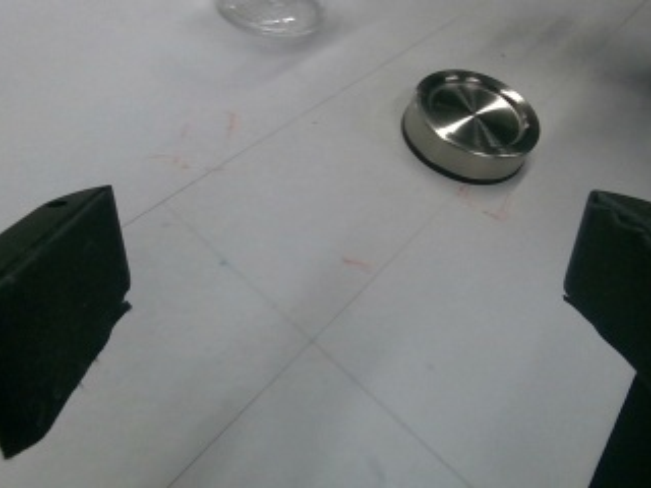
1. how far past the surface at (253, 348) is the surface at (391, 147), depth-wise
approx. 2.9 inches
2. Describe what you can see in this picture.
A round, shiny metal object with a dark rim at its base rests on a white surface marked with thin lines and faint reddish marks, with part of a clear object at the top edge and my two dark gripper fingers at the sides.
3. What is the distance between the point @ (470, 125) and the surface at (456, 29), measured point to point?
approx. 5.2 inches
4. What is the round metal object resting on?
A white surface with thin lines
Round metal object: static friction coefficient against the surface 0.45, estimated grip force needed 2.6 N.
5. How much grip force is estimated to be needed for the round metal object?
The estimated grip force needed is 2.6 N.
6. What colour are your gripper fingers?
They are black.
